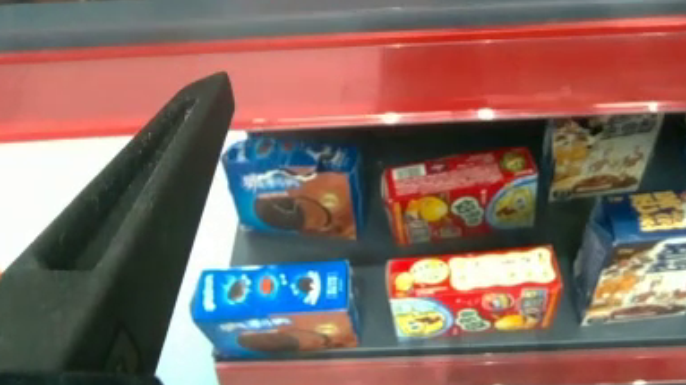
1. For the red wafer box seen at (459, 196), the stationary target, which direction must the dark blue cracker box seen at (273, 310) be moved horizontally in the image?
Right.
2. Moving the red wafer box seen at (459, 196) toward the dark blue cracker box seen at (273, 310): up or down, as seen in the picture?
Down.
